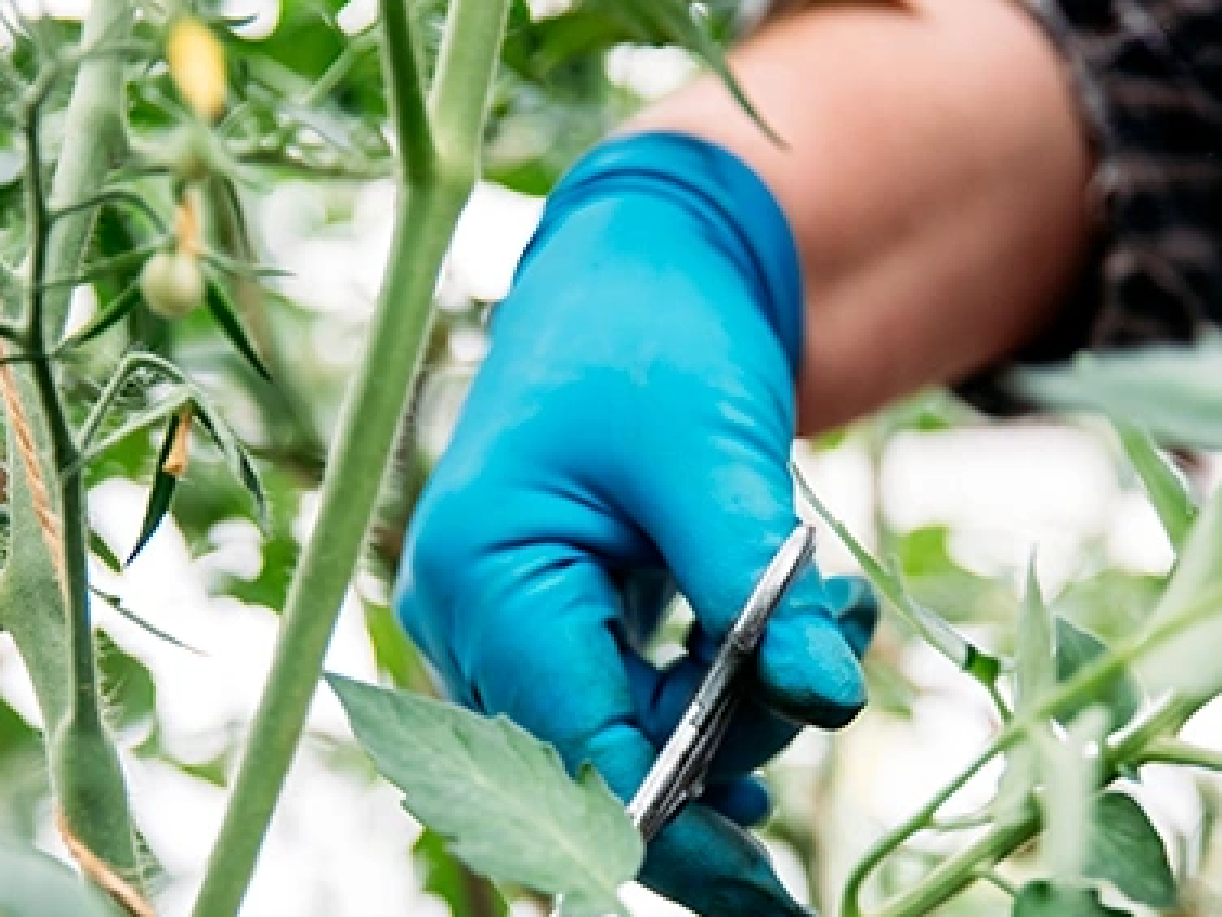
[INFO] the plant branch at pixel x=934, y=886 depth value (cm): 58.5
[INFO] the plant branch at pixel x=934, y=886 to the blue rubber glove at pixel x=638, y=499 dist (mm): 230
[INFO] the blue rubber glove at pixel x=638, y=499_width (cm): 9.6
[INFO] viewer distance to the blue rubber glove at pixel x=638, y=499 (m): 0.791
